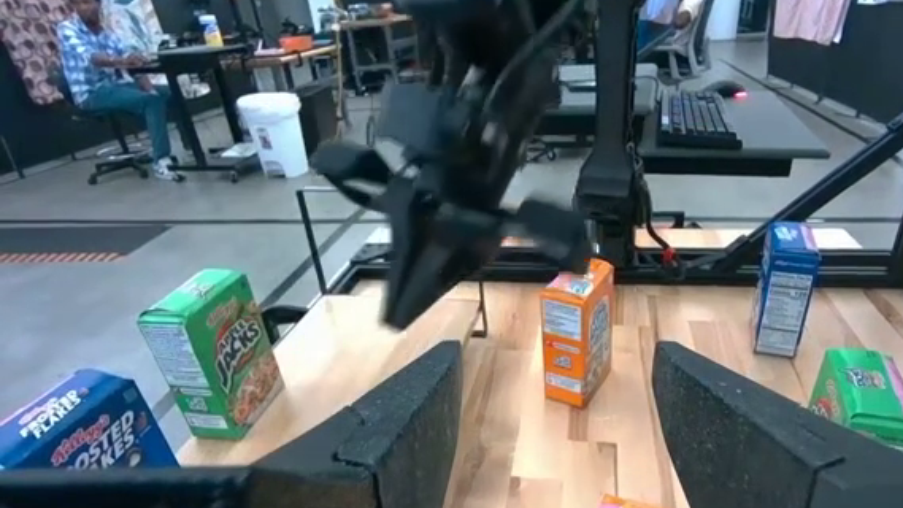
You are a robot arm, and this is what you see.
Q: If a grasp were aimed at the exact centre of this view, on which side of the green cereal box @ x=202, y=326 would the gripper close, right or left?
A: right
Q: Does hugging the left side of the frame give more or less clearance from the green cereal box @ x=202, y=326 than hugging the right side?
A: less
